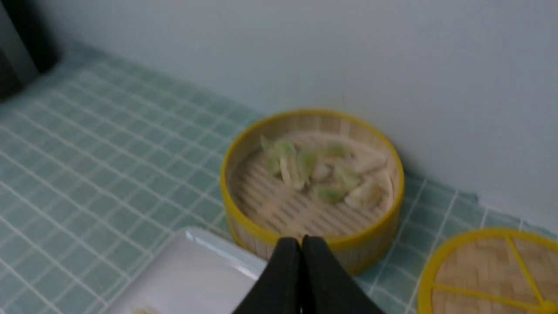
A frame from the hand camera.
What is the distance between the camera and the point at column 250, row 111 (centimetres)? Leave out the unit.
77.5
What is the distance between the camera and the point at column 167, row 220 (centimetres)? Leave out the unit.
59.1
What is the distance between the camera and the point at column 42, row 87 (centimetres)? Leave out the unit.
85.9
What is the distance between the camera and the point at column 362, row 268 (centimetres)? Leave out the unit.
51.9
